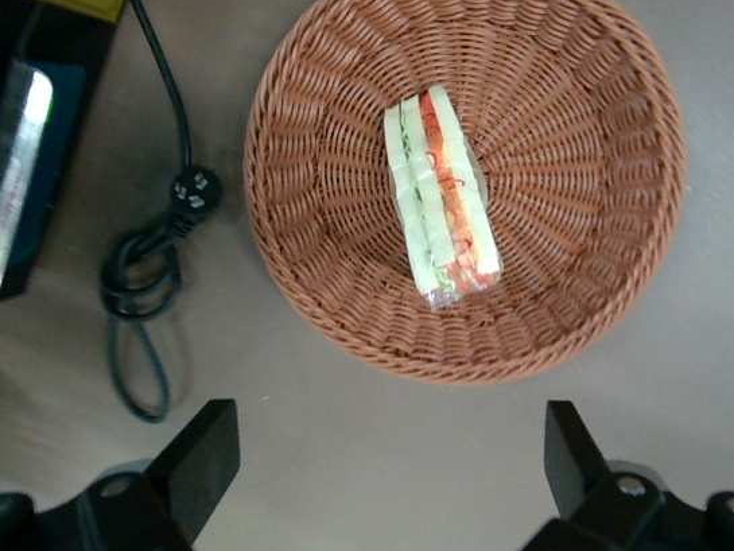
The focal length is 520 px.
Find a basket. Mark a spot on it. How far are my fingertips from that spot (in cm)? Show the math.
Where the fingertips would meet: pixel (395, 407), depth: about 16.3 cm
Basket: pixel (555, 78), depth: about 37.0 cm
Ahead = object depth - fingertip depth = 37.0 - 16.3 = 20.7 cm
Right of the fingertips: about 9.8 cm
Down from the fingertips: about -16.7 cm
Total distance = sqrt(ahead^2 + right^2 + down^2) = sqrt(20.7^2 + 9.8^2 + (-16.7)^2) = 28.3 cm
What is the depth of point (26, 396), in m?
0.451
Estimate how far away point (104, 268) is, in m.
0.408
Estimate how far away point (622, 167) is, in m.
0.372
